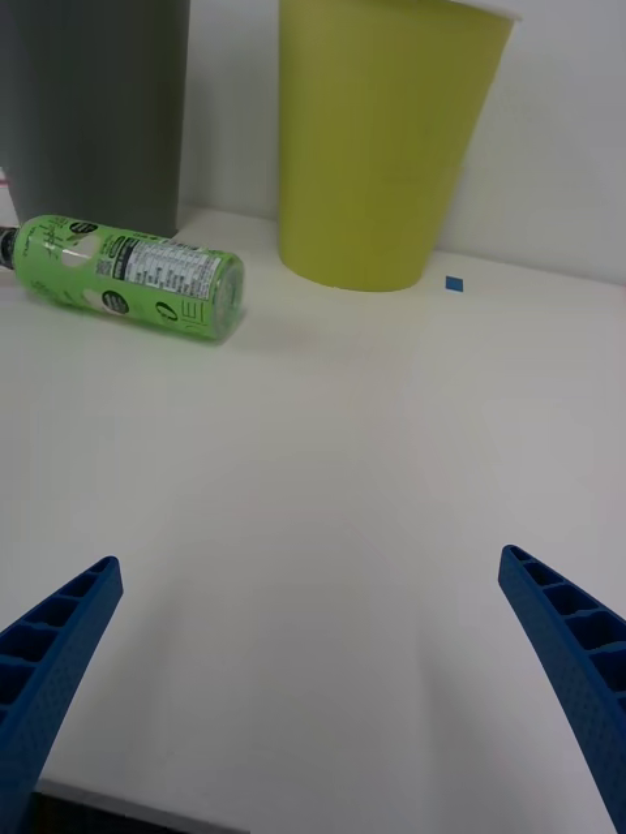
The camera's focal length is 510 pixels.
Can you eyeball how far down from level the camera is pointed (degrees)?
37
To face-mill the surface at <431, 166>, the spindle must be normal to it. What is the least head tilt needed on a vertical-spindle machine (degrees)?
82
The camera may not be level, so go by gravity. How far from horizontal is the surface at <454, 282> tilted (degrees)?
0
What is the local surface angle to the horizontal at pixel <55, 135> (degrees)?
84
